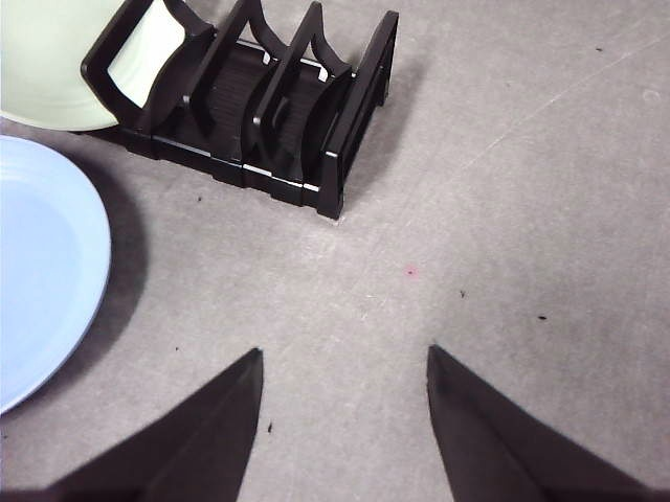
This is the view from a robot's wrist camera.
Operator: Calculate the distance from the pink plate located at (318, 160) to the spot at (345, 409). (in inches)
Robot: This photo doesn't show any pink plate.
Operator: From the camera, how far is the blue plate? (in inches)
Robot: around 12.4 inches
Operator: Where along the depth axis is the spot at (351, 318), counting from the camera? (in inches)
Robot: around 12.3 inches
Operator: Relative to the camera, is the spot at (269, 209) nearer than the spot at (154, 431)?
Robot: no
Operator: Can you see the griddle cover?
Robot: no
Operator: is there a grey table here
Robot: yes
